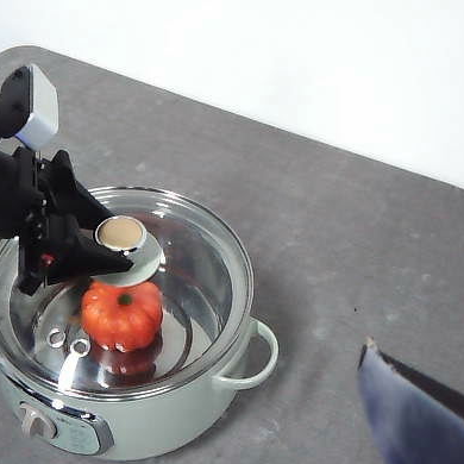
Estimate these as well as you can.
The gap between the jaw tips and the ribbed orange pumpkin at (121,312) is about 38.1 centimeters.
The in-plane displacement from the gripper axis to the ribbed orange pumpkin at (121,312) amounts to 4.9 centimeters left and 16.3 centimeters down.
